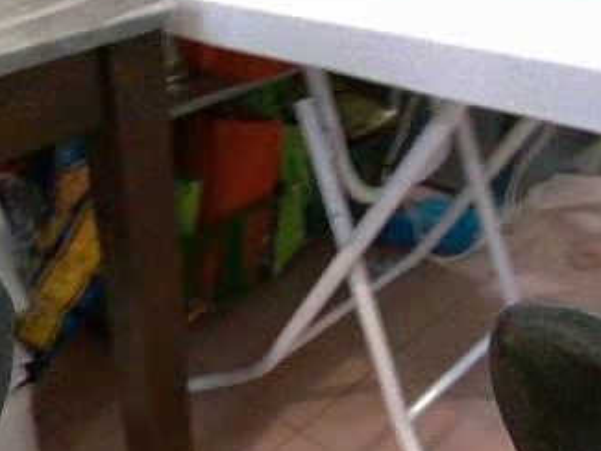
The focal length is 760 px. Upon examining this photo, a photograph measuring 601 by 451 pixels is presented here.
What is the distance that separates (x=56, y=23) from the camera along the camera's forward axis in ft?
1.92

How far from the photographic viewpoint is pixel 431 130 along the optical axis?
2.514ft

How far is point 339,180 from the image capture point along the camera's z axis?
945 millimetres

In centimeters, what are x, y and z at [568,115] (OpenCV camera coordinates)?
(16.9, -6.9, 50.0)

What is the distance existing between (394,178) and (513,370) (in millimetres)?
721

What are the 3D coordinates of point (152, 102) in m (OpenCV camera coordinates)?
(-0.135, -0.112, 0.677)

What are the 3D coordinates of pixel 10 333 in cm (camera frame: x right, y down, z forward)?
(-3.9, 1.4, 9.5)

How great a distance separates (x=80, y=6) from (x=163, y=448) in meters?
0.53

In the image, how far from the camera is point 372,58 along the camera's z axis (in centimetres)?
57.8

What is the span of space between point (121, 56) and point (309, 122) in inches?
13.43

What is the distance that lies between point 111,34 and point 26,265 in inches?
22.26

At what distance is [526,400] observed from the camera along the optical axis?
9.6 centimetres

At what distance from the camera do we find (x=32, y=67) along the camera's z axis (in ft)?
1.88

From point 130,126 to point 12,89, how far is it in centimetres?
12.9

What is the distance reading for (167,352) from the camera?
2.729 feet

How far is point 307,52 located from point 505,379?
537 mm

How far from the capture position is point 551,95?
0.50m

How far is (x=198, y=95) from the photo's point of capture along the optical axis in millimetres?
1078
